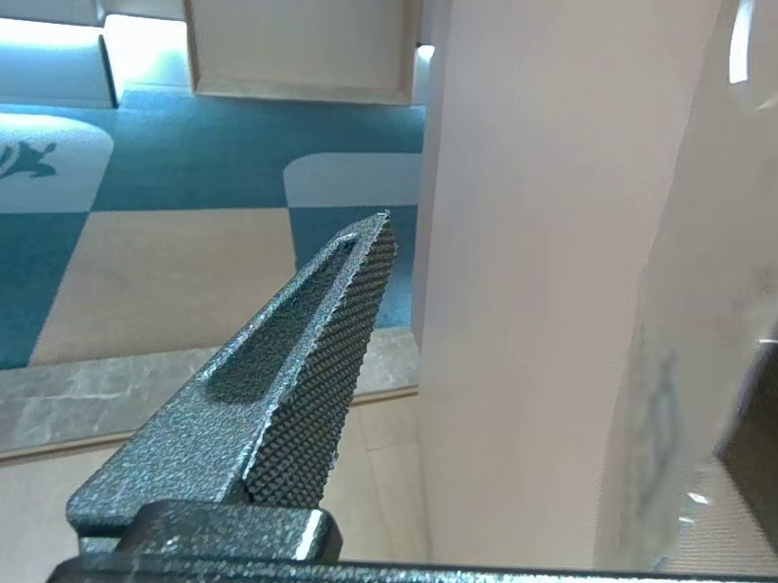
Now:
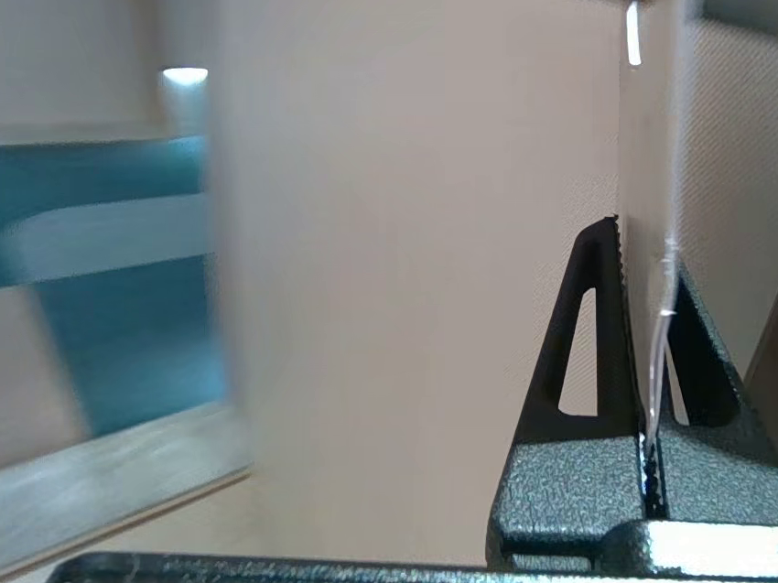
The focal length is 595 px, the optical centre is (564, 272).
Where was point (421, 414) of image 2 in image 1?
[538, 319]
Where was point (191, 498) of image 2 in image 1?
[372, 401]
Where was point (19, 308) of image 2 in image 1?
[283, 227]
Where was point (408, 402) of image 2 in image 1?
[531, 309]
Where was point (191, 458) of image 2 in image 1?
[378, 369]
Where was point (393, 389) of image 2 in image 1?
[522, 299]
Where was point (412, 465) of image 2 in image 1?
[526, 368]
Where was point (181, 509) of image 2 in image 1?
[363, 408]
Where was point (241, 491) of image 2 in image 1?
[409, 406]
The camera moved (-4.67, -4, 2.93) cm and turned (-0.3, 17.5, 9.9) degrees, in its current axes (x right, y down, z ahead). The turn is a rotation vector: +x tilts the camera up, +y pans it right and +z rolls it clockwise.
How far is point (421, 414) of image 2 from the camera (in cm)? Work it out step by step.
In image 1: (538, 319)
Lens distortion: small
Corrected for the turn = (538, 319) rotated by (0.3, -17.5, -9.9) degrees = (357, 339)
Parallax in y = 339 - 414 = -75 px
Pixels from centre = 339 - 272 = 67 px
Depth = (focal length * move down - pixels from centre * move ahead) / parallax = (595 * (-4) - 67 * 2.93) / (-75) = (-2380 - 196.31) / (-75) = -2576.31 / (-75) = 34.4 cm
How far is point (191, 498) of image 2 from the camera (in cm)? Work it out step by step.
In image 1: (372, 401)
Lens distortion: small
Corrected for the turn = (372, 401) rotated by (0.3, -17.5, -9.9) degrees = (174, 471)
Parallax in y = 471 - 498 = -27 px
Pixels from centre = 471 - 272 = 199 px
Depth = (focal length * move down - pixels from centre * move ahead) / parallax = (595 * (-4) - 199 * 2.93) / (-27) = (-2380 - 583.07) / (-27) = -2963.07 / (-27) = 109.7 cm
